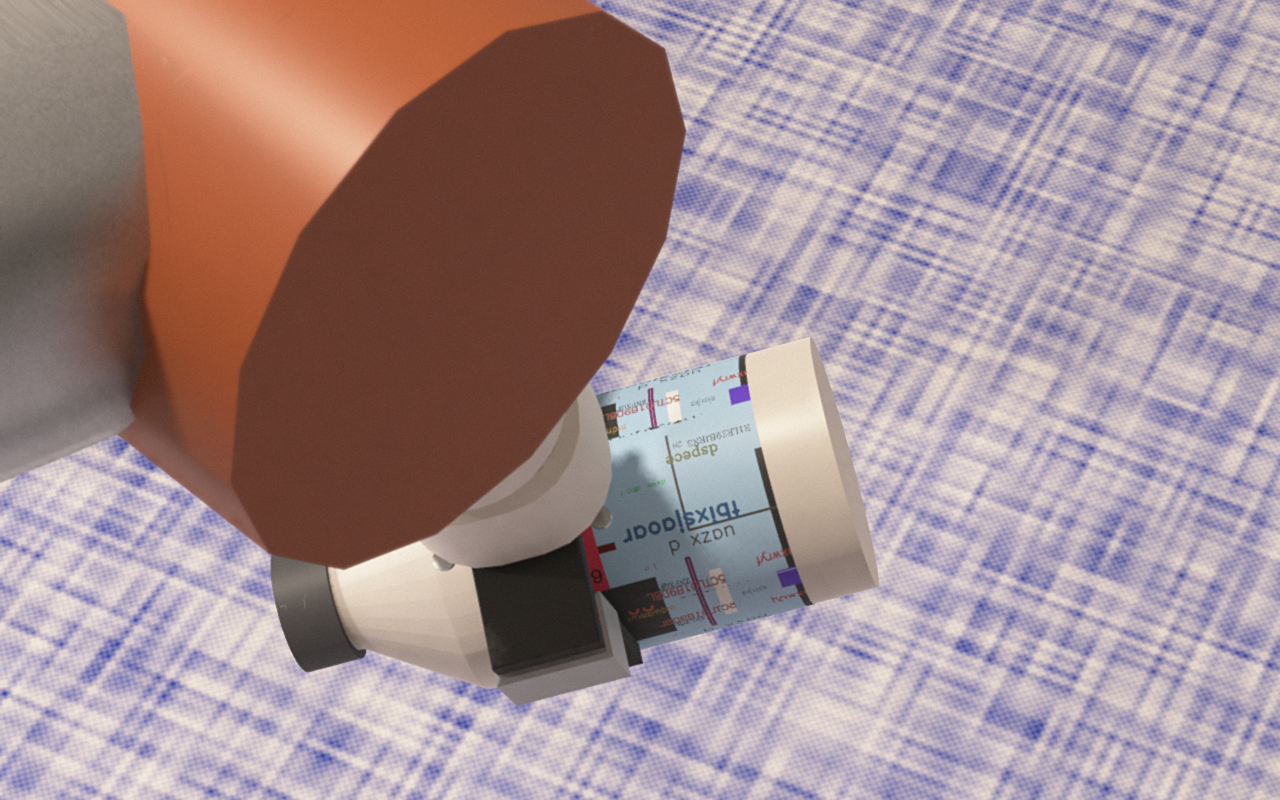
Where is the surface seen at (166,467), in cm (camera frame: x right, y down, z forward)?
(-7.2, 1.0, 48.4)

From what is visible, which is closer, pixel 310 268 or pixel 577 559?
pixel 310 268

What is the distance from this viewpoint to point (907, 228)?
3.391 feet

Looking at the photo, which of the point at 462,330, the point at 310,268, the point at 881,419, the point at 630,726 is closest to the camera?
the point at 310,268

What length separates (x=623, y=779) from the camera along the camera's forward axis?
0.893 metres

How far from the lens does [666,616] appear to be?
706 millimetres

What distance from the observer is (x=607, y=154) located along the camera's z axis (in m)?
0.490

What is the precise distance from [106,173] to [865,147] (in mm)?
630

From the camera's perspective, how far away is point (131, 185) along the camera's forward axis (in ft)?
1.479

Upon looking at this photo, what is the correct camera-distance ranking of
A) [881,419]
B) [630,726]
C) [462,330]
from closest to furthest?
[462,330] → [630,726] → [881,419]

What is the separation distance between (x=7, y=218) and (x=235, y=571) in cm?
51.1

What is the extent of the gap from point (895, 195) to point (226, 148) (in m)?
0.615

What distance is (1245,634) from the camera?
92.6 centimetres

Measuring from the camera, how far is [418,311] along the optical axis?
47.2 cm

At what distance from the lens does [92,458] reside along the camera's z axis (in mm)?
971

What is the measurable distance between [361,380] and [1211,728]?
489 mm

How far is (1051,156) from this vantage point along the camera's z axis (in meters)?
1.055

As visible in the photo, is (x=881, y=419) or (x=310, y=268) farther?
(x=881, y=419)

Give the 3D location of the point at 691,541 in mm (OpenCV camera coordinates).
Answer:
(11, 31, 696)

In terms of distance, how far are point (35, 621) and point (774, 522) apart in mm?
317

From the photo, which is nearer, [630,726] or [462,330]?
[462,330]

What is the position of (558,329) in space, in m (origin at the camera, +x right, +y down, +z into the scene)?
(-0.013, -0.011, 0.507)

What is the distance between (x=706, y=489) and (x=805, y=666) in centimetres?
23.4
